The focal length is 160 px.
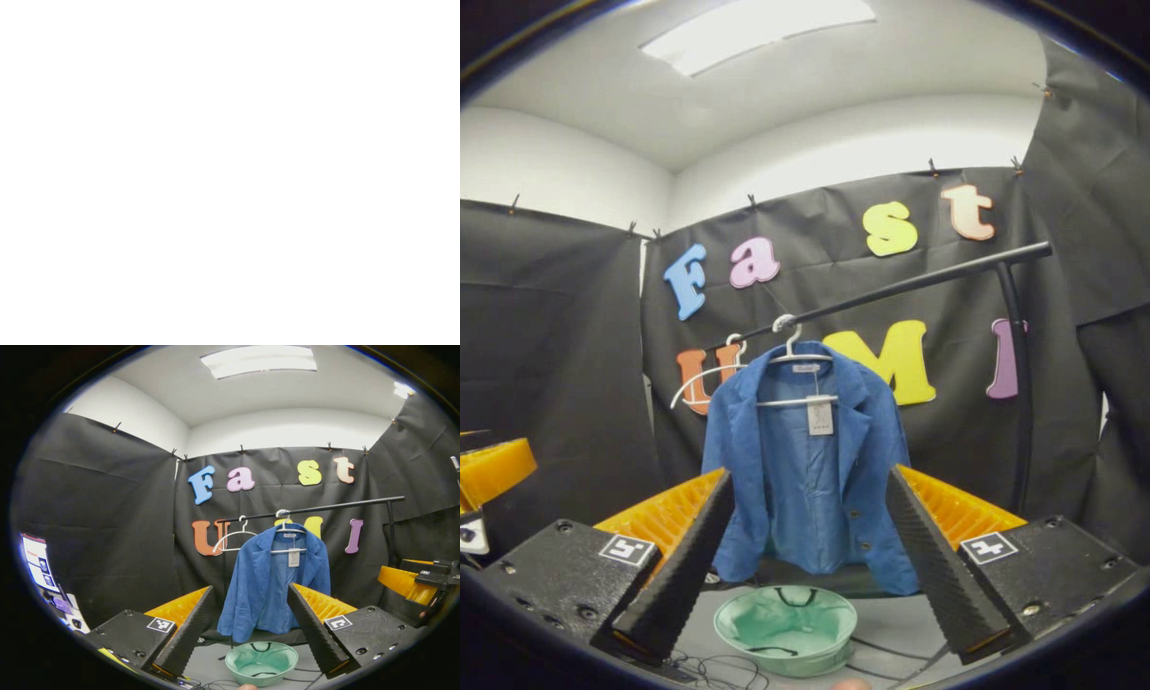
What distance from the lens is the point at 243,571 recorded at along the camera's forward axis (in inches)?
21.44

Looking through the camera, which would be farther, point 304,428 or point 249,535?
point 304,428

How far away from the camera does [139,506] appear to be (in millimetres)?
954

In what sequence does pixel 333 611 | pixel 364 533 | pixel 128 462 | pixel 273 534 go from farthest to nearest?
pixel 128 462
pixel 364 533
pixel 273 534
pixel 333 611

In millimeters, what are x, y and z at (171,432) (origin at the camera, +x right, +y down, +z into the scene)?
(-934, -1446, 1866)

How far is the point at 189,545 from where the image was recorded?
3.748ft

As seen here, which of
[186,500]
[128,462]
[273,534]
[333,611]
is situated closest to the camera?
[333,611]

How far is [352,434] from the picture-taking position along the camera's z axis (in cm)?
99.0

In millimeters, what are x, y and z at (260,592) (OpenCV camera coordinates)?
(114, 339, 538)

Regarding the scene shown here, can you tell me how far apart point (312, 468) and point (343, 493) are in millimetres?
308

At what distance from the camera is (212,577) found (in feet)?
3.50

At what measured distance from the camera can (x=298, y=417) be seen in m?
1.42

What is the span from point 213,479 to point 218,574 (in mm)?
854

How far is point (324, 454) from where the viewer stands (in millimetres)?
941

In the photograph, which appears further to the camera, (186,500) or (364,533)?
(186,500)

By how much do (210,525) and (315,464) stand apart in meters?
0.95

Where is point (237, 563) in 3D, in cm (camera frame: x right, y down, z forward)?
(2.8, 20.7, 57.4)

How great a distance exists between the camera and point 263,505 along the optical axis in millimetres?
1037

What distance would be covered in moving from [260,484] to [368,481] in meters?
0.84

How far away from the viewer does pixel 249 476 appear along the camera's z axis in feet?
3.67

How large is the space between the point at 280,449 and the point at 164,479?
3.288 ft

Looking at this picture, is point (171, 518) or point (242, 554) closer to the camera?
point (242, 554)

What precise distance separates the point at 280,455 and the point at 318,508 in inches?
31.89
